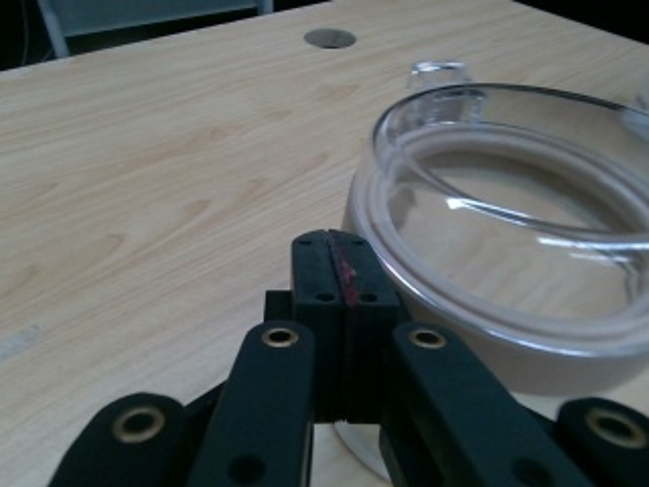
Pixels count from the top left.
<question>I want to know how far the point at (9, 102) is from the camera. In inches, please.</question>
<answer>~11.8 in</answer>
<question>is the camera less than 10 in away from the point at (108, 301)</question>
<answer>Yep</answer>
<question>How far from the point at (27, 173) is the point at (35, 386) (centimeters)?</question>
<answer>~14.6 cm</answer>
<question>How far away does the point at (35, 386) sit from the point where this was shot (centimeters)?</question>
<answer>~16.0 cm</answer>
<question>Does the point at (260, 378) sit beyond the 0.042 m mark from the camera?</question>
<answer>Yep</answer>
